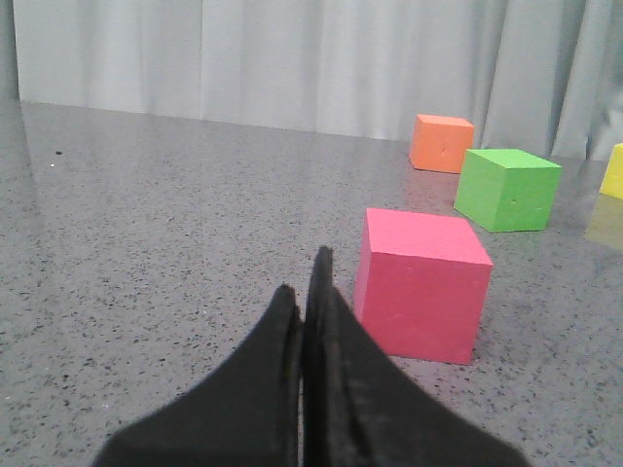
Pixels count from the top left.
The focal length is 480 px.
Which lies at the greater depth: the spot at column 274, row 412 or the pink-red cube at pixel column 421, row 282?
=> The pink-red cube at pixel column 421, row 282.
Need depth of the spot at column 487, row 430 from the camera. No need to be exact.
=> 21 centimetres.
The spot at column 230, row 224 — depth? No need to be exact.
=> 40 centimetres.
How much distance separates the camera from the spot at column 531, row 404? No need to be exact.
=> 23 centimetres.
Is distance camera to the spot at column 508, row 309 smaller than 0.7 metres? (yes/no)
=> Yes.
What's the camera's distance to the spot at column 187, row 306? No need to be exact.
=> 28 centimetres.
